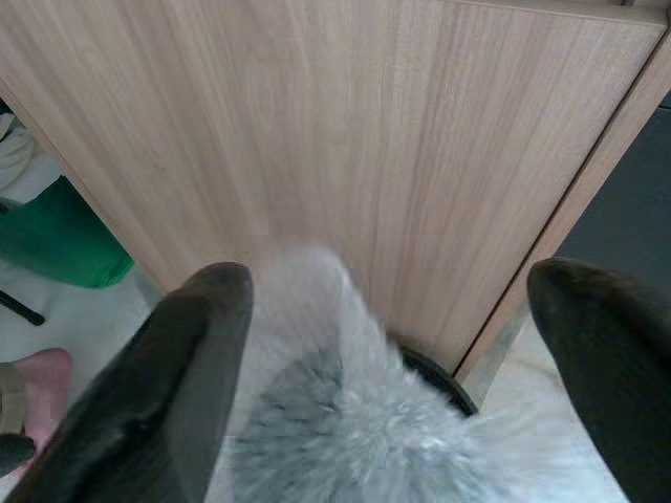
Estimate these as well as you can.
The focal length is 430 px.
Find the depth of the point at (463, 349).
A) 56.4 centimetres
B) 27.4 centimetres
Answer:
A
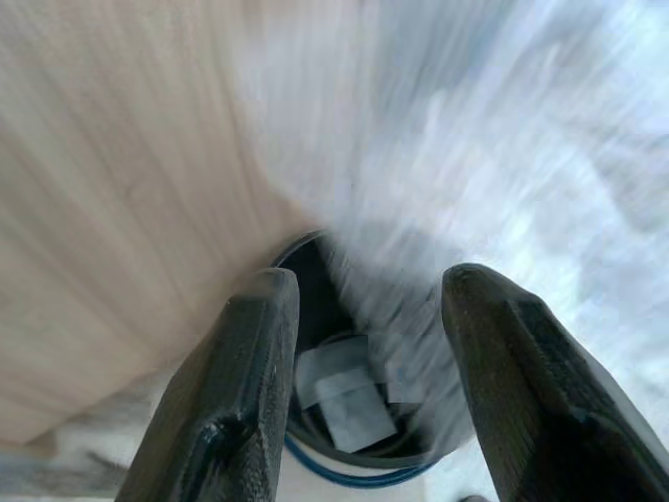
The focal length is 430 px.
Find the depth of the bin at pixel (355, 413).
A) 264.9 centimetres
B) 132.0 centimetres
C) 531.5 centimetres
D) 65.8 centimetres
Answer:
D
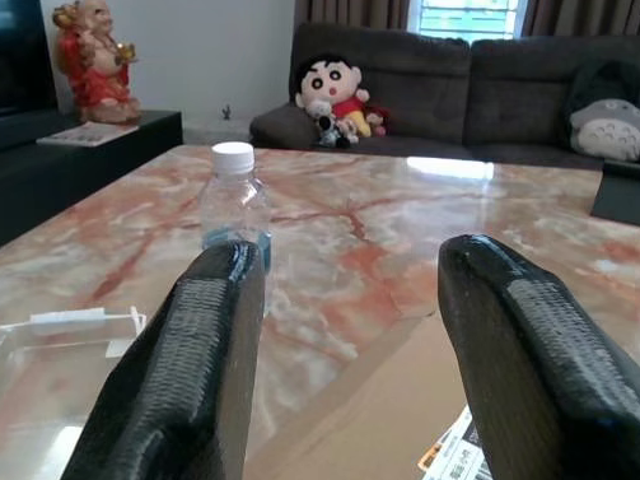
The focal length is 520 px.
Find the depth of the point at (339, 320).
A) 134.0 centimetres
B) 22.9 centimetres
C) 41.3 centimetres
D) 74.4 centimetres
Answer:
C
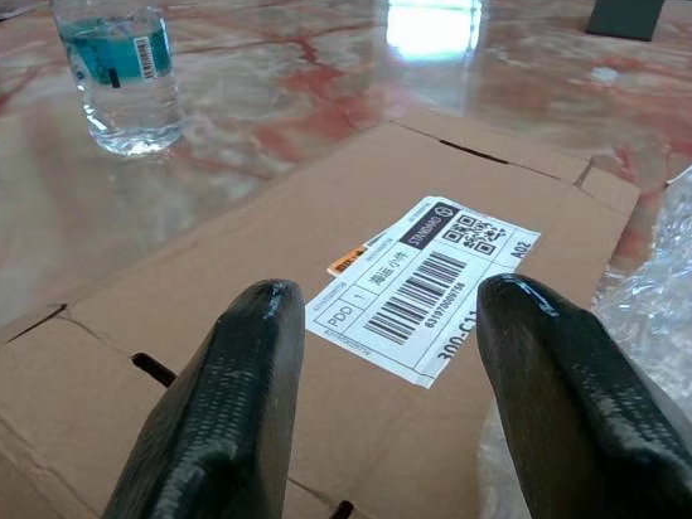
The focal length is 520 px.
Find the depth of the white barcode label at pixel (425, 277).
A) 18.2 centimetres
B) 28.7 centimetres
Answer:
A
